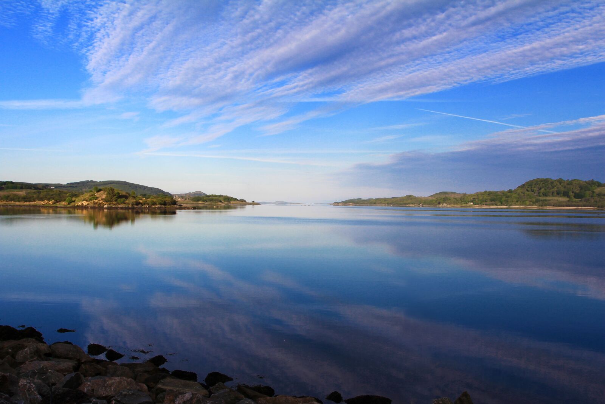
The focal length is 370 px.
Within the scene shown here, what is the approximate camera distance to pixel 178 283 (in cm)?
1183

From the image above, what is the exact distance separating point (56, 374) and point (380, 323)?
5.87m

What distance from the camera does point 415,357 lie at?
6.36 meters

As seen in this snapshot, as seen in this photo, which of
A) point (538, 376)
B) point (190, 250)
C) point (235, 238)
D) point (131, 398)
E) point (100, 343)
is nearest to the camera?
point (131, 398)

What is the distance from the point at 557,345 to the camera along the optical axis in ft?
23.4

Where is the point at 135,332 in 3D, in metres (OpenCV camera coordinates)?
(-3.33, 2.60, 7.46)

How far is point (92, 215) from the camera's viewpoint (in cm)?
5528

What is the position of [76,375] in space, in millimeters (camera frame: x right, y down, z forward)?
(-2936, 2242, 4863)

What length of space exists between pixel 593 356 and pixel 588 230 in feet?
121

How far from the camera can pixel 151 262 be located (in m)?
15.8

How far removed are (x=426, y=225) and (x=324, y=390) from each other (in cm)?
3915

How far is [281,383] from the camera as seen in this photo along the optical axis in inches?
214

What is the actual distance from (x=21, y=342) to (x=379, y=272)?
10.7 metres

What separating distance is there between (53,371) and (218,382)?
222cm

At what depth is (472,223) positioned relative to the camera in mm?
45125

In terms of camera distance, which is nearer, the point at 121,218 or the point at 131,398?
the point at 131,398

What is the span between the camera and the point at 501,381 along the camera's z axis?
5.62m

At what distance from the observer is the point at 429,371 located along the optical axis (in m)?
5.89

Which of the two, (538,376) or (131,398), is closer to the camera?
(131,398)

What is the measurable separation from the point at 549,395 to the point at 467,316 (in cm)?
356

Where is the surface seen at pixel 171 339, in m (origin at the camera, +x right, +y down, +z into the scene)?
(-2.47, 2.59, 7.05)

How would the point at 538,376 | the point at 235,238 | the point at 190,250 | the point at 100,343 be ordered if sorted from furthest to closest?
the point at 235,238 → the point at 190,250 → the point at 100,343 → the point at 538,376

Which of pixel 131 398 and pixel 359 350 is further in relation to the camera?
pixel 359 350
